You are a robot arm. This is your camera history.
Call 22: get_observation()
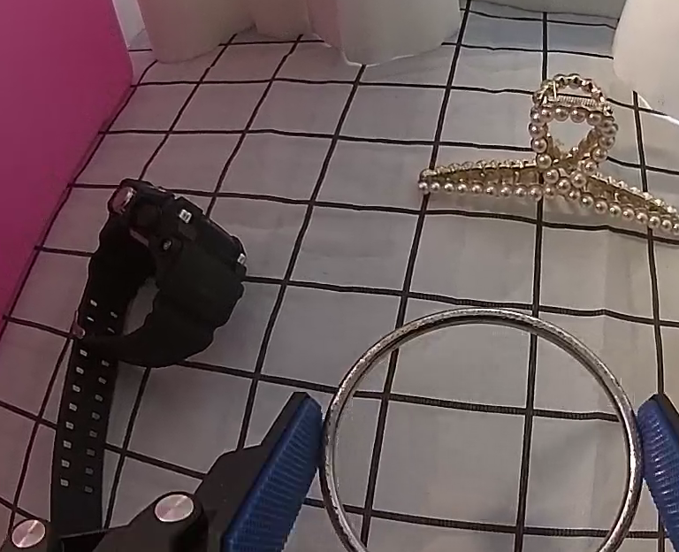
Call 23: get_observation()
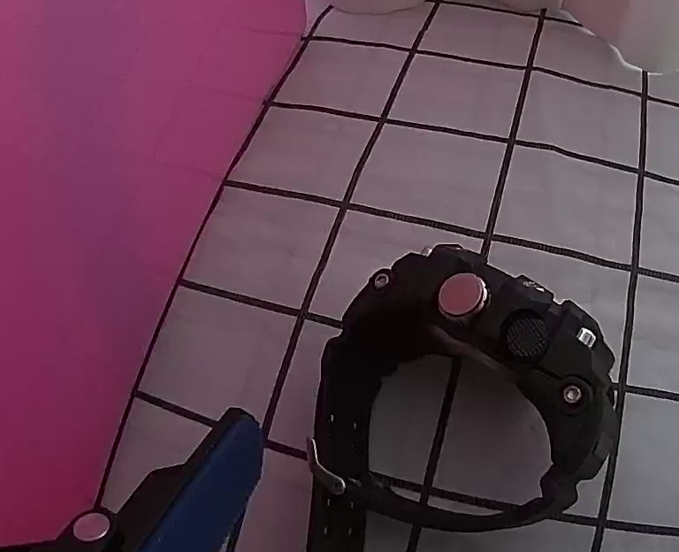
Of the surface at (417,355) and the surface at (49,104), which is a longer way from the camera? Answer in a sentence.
The farther one is the surface at (417,355).

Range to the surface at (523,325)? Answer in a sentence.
That's 0.096 metres.

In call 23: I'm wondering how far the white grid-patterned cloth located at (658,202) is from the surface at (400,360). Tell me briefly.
roughly 0.101 metres

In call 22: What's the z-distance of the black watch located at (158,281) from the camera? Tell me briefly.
About 0.164 metres.

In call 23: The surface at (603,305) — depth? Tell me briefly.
About 0.146 metres.

